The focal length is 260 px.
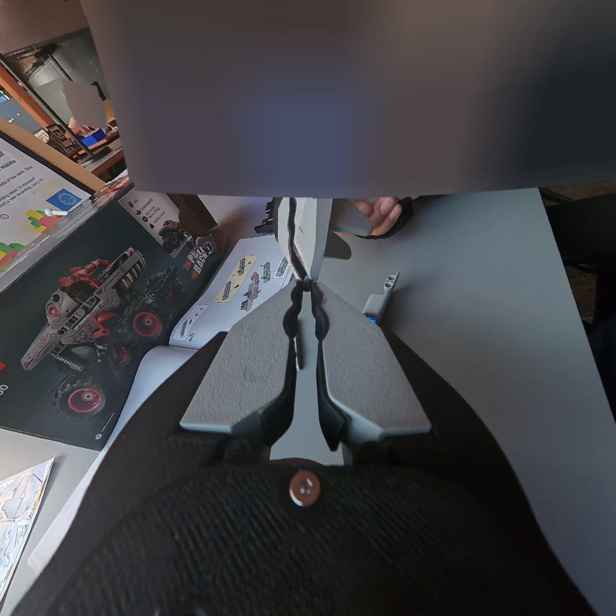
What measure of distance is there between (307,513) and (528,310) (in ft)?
0.705

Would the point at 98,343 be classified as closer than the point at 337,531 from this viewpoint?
No

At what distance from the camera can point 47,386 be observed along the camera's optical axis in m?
0.209

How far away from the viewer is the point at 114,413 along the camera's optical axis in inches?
9.95

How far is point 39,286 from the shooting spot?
0.206 meters

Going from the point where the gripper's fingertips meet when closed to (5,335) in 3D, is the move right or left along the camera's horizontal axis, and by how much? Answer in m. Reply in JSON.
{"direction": "left", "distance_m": 0.221}

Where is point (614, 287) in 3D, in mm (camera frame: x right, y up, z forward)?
(335, 22, 282)

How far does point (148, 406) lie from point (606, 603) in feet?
0.630

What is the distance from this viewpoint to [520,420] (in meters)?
0.150

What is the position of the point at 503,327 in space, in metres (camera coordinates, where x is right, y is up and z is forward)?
(0.141, -0.014, 0.186)

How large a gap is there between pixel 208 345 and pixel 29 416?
223 millimetres

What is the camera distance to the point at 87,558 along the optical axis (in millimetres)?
43

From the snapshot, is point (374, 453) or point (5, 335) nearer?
point (374, 453)

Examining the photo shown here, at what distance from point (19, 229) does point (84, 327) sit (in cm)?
20.1

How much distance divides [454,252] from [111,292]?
1.088 feet

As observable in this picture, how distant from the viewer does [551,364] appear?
0.530 ft

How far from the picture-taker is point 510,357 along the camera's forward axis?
0.564 ft

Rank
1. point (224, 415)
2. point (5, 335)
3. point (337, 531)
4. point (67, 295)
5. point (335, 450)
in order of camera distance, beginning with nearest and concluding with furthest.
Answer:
point (337, 531) → point (224, 415) → point (335, 450) → point (5, 335) → point (67, 295)

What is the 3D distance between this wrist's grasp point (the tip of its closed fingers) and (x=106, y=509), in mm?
122

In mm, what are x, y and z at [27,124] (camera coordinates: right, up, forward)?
(-4790, 3121, 4407)

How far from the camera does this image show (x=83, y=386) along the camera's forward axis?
9.11 inches

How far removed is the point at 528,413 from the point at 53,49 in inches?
314.85

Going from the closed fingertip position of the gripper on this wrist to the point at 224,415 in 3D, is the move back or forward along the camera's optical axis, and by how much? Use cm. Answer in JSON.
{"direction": "back", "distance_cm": 8.6}

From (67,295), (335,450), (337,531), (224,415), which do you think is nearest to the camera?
(337,531)

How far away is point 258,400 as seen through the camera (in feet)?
0.233

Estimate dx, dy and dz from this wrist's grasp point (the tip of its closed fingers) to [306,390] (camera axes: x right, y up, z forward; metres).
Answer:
(-0.001, -0.082, 0.059)

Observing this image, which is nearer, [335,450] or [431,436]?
[431,436]
